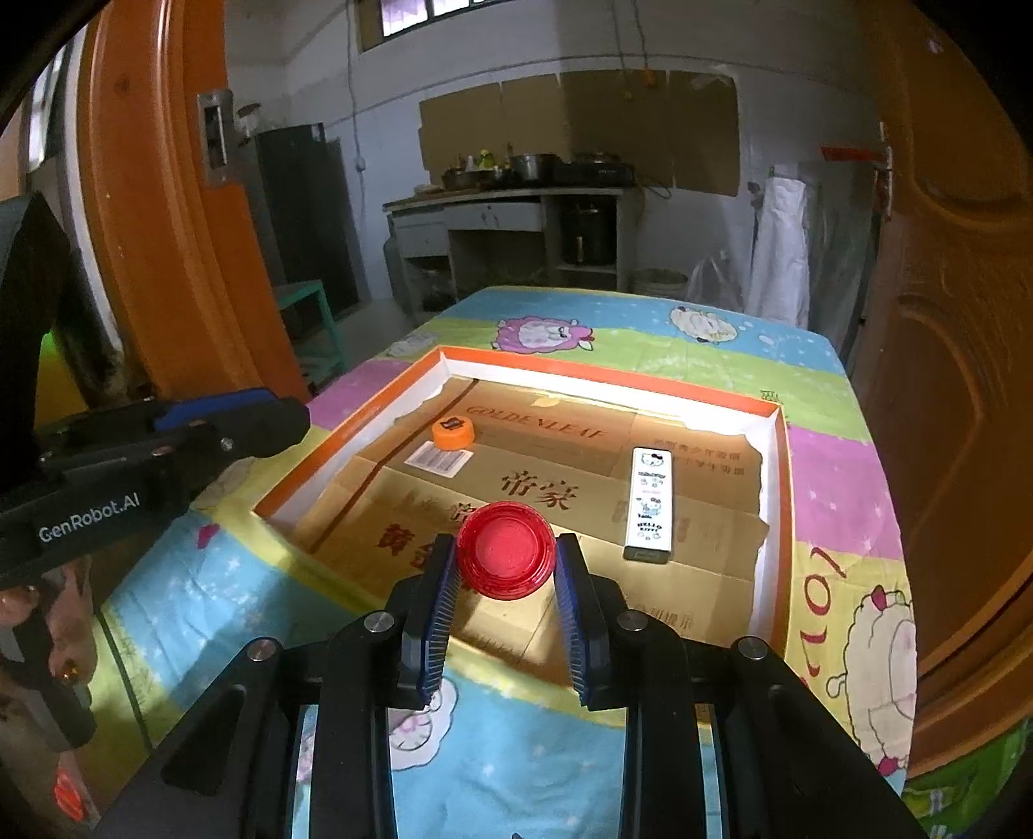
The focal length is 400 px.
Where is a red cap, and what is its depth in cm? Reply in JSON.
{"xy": [507, 549], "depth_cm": 11.5}
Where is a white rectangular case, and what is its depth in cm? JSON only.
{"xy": [651, 504], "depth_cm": 21.2}
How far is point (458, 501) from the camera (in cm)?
24.5
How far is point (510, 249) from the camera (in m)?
1.807
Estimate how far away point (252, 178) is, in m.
1.646
